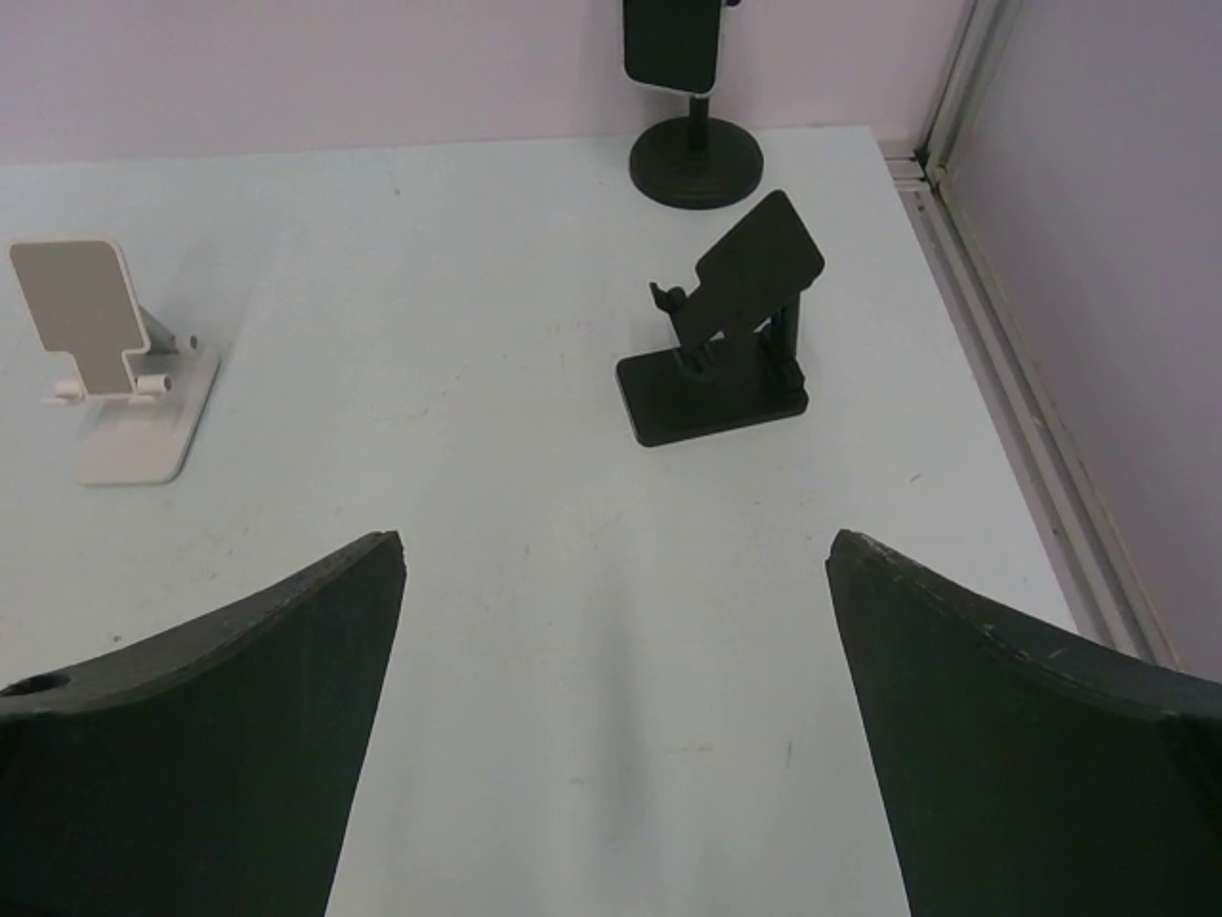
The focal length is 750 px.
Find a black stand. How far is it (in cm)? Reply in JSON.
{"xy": [697, 161], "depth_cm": 61.4}
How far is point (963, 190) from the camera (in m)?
0.64
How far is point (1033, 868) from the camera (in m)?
0.08
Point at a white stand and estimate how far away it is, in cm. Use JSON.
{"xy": [146, 377], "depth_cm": 44.8}
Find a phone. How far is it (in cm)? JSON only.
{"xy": [673, 37], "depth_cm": 50.7}
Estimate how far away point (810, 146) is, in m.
0.64
